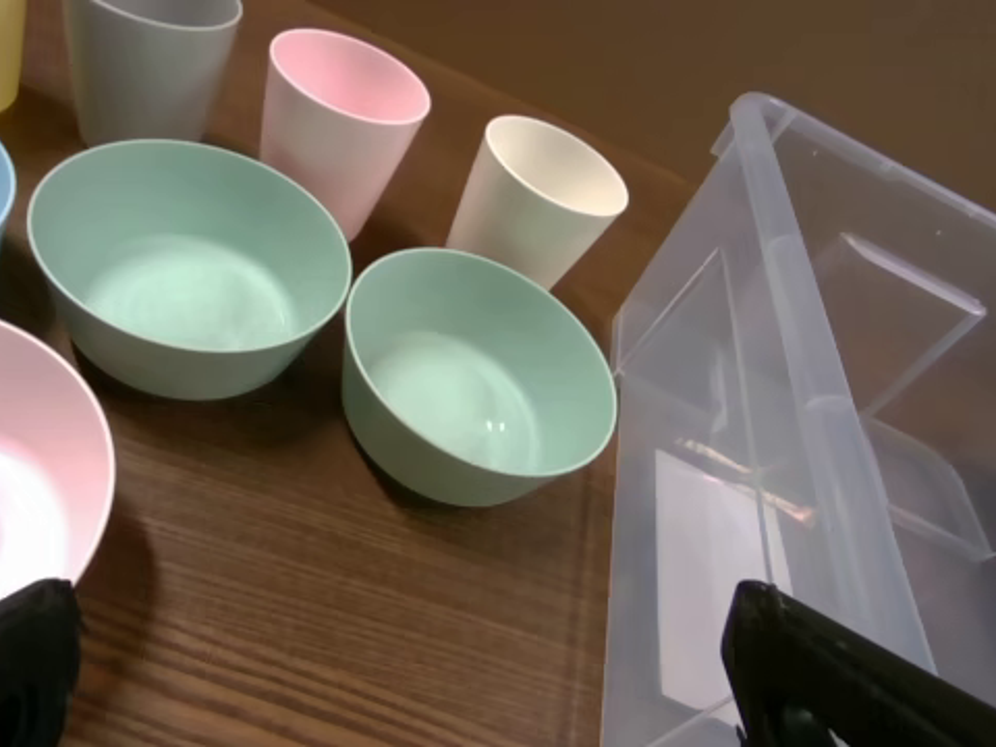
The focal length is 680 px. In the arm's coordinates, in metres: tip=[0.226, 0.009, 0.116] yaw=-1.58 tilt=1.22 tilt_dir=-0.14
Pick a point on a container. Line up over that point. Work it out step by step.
Container: pixel (887, 303)
Spot straight below the gripper: below the picture
Offset right in the picture ~ 0.301 m
Offset up in the picture ~ 0.242 m
Picture right, in the arm's axes = (cos(yaw), sin(yaw)) = (cos(-1.58), sin(-1.58)) = (-0.009, -1.000)
Picture up, in the arm's axes = (-sin(yaw), cos(yaw)) = (1.000, -0.009)
Move = offset right * picture right + offset up * picture up = 0.301 * (-0.009, -1.000) + 0.242 * (1.000, -0.009) = (0.239, -0.303) m
New position = tip + move = (0.226, 0.009) + (0.239, -0.303) = (0.465, -0.294) m
Distance to move = sqrt(0.239**2 + (-0.303)**2) = 0.386 m
Lined up already (within 0.02 m)? 0.386 >= 0.02, so no
